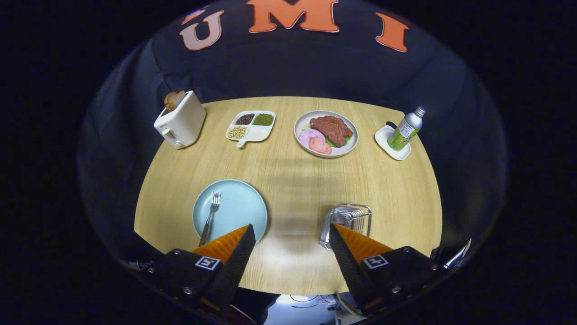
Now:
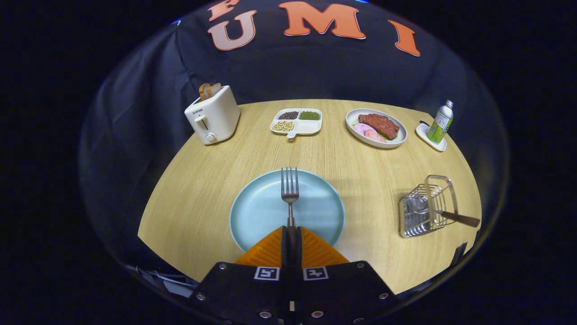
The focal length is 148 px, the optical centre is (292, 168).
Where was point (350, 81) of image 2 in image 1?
[317, 76]
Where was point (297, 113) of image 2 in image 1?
[253, 117]
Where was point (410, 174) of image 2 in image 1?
[348, 185]
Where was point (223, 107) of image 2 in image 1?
[186, 116]
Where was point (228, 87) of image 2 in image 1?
[192, 93]
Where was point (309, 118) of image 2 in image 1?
[262, 122]
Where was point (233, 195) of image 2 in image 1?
[195, 197]
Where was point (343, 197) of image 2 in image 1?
[272, 206]
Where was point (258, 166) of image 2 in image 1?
[214, 172]
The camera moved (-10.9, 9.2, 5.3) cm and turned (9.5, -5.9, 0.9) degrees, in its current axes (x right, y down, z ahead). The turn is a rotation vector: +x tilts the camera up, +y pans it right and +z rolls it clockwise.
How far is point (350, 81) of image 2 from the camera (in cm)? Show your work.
In image 1: (317, 76)
Lens distortion: too large to triangulate
Depth: about 53.7 cm
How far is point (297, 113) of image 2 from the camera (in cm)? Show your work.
In image 1: (253, 117)
Lens distortion: too large to triangulate
Depth: about 48.5 cm
